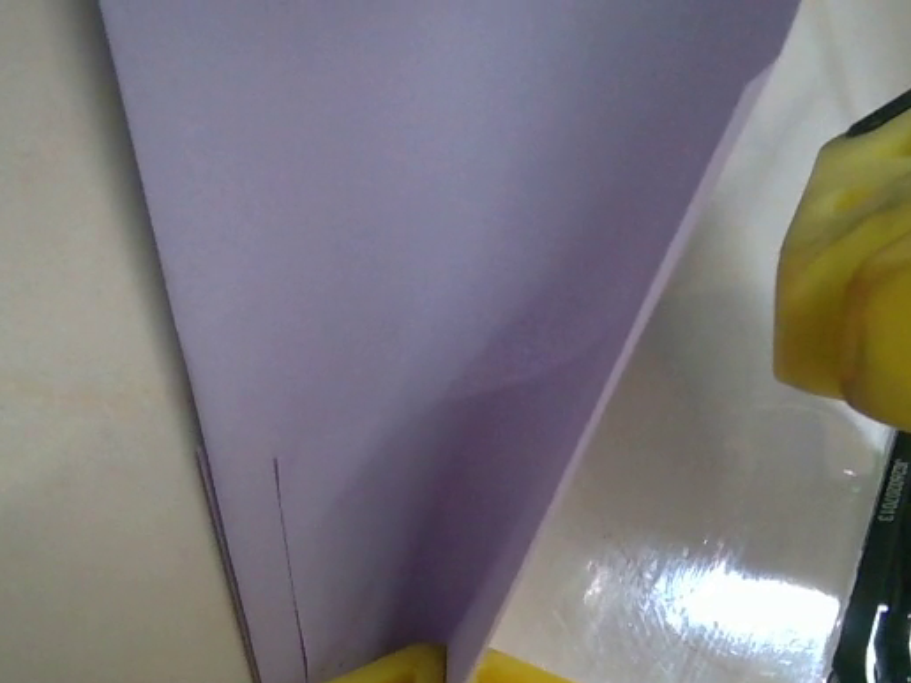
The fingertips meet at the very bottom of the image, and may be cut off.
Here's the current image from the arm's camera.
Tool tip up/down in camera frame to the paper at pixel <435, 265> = Up.
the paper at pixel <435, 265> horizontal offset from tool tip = Left by 0.002m.
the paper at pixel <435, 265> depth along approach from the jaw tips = 0.035m.
